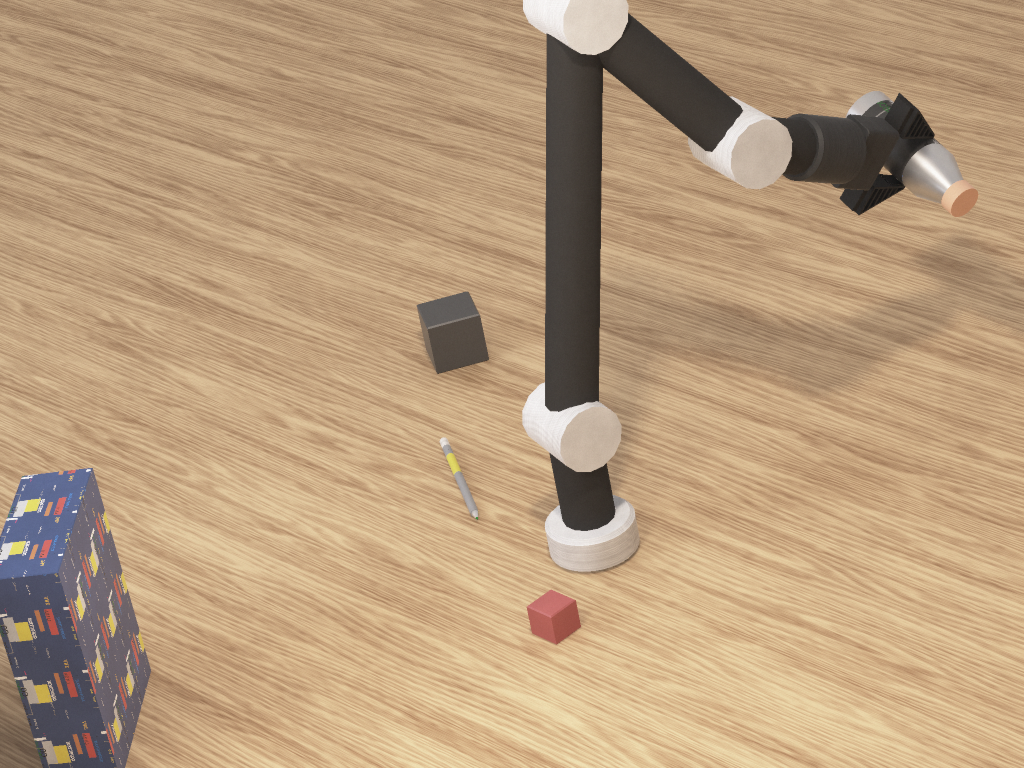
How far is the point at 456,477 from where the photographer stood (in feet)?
9.054

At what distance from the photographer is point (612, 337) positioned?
294.5 cm

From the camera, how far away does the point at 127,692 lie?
2.507 metres

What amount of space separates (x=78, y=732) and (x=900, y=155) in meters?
0.862

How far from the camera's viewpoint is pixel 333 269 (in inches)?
124.84

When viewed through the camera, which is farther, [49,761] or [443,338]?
[443,338]

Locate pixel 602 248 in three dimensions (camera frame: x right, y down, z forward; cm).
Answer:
(9.3, -14.0, 310.7)

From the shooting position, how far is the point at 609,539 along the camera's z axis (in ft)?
8.475

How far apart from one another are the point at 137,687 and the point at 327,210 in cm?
88.4

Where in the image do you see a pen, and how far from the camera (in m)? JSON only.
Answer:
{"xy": [459, 477], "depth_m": 2.756}

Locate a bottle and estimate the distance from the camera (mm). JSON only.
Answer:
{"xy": [922, 163], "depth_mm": 2609}

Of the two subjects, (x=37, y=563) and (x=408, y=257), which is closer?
(x=37, y=563)

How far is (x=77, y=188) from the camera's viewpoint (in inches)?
135.98

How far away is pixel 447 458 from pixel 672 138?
65.2 centimetres

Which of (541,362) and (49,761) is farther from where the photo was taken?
(541,362)

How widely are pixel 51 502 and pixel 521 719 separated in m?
0.420

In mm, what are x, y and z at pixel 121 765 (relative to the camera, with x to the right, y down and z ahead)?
(-320, 312, 2463)

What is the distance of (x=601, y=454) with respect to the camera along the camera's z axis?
2.552 metres

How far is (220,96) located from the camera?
3607 mm
